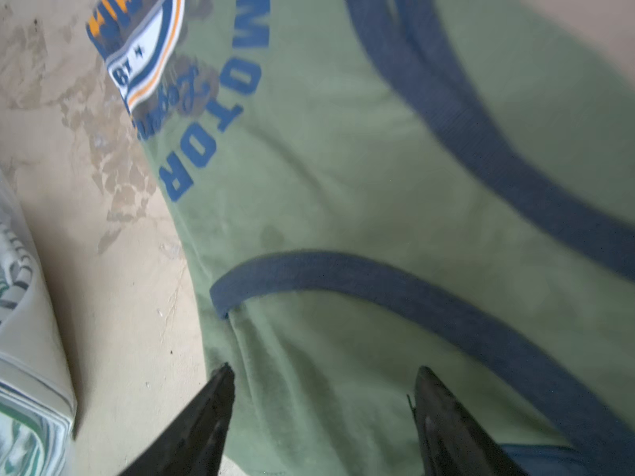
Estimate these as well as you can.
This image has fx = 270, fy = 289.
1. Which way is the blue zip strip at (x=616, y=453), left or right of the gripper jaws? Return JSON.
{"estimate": "right"}
